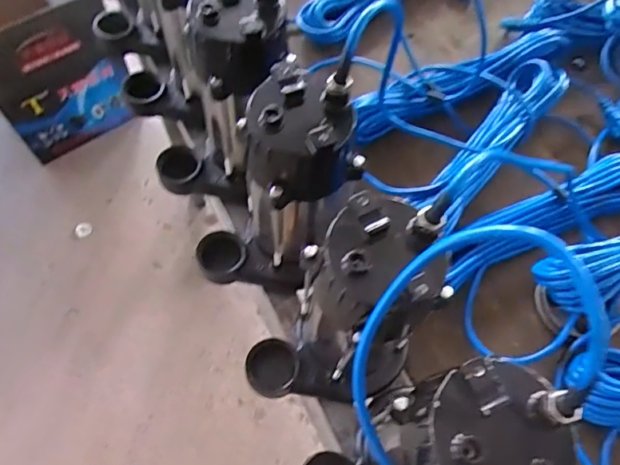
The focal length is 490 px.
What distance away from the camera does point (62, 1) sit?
4.368ft

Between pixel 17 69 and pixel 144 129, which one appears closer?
pixel 17 69

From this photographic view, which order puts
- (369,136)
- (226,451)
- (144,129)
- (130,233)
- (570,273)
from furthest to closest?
(144,129) > (130,233) > (226,451) > (369,136) > (570,273)

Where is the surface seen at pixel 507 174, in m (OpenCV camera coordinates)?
(0.260, -0.076, 0.639)

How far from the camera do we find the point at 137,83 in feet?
2.142

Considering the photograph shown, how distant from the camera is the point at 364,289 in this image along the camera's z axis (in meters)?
0.322

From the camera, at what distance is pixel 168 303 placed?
1340mm

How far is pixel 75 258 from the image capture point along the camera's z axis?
1.402m

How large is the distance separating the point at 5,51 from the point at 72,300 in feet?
2.180

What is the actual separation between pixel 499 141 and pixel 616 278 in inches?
8.12

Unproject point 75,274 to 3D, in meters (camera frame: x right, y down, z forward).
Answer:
(-0.666, 0.119, 1.379)

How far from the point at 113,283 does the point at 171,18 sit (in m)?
1.013

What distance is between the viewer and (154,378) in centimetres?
127.1

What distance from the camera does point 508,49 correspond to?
0.695 m

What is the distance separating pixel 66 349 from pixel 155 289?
0.273 meters

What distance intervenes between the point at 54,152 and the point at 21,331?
23.50 inches

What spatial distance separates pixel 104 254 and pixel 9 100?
0.496 meters

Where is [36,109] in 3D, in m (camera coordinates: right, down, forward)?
(-0.806, -0.363, 1.429)

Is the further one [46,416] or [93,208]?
[93,208]

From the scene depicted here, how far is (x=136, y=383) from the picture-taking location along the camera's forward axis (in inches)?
49.86

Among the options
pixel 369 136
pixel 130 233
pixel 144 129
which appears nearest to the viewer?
pixel 369 136

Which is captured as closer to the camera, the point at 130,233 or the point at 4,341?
the point at 4,341

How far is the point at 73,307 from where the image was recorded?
1329 mm
